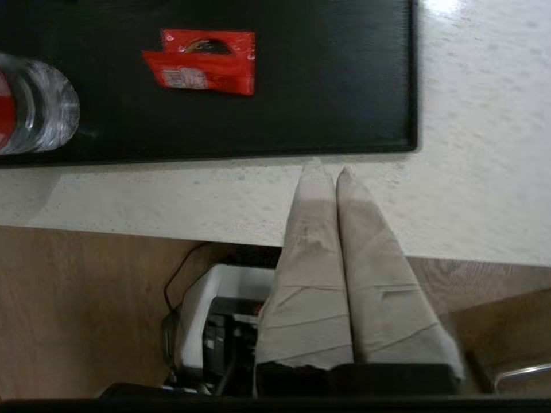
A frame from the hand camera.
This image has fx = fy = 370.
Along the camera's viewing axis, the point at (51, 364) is 1.457 metres out.
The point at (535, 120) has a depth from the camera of 0.216 metres.
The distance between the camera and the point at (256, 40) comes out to 0.249 metres.
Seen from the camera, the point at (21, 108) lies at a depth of 0.230 metres.
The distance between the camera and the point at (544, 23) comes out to 0.206 metres.
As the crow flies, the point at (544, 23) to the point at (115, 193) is 0.307 metres.
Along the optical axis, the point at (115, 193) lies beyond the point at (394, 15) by 0.059 metres.
